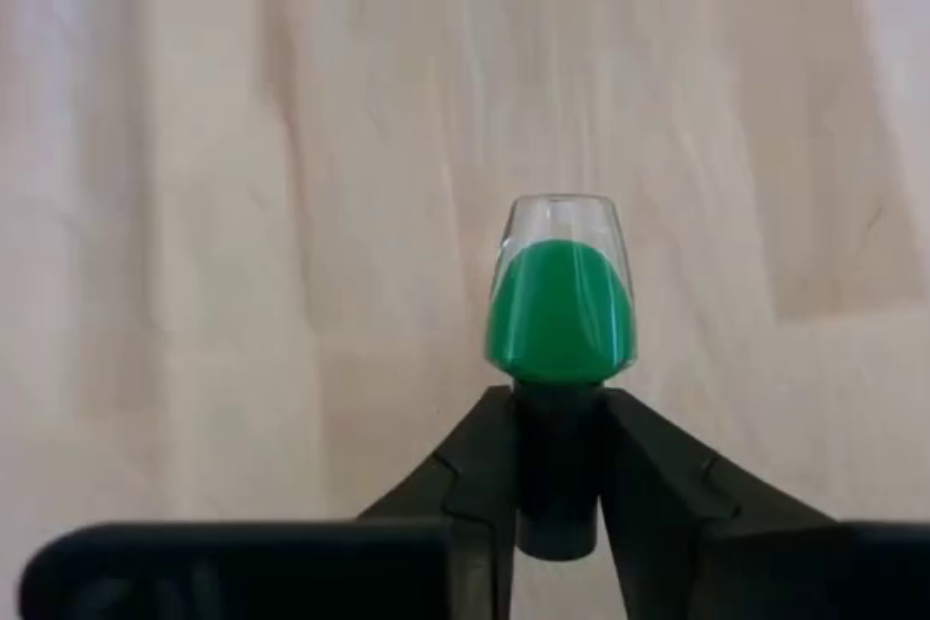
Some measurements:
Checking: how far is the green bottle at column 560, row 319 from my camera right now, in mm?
88 millimetres.
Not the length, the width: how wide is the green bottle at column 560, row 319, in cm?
2.2 centimetres.
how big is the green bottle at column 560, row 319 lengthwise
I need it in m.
0.032 metres.
